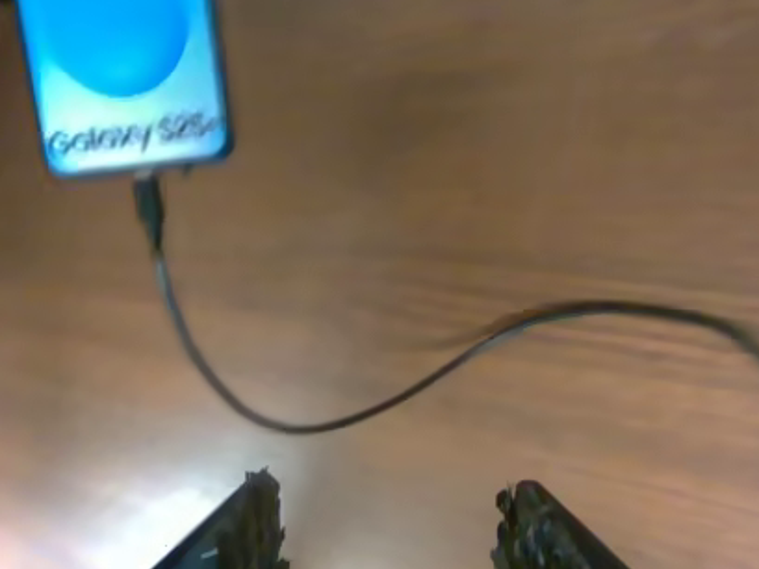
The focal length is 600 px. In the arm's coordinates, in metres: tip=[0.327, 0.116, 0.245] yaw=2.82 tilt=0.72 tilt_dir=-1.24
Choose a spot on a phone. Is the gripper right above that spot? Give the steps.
Phone: pixel (114, 8)
Spot straight below the gripper: (628, 405)
Gap right in the picture: about -0.144 m
Gap up in the picture: about 0.151 m
Picture right, in the arm's axes = (cos(yaw), sin(yaw)) = (cos(2.82), sin(2.82)) = (-0.949, 0.316)
Picture up, in the arm's axes = (-sin(yaw), cos(yaw)) = (-0.316, -0.949)
Move = gap right * picture right + gap up * picture up = -0.144 * (-0.949, 0.316) + 0.151 * (-0.316, -0.949) = (0.089, -0.189) m
New position = tip + move = (0.327, 0.116) + (0.089, -0.189) = (0.416, -0.073) m
Distance to move = sqrt(0.089^2 + (-0.189)^2) = 0.209 m
Lined up (within 0.02 m)? 0.209 >= 0.02, so no
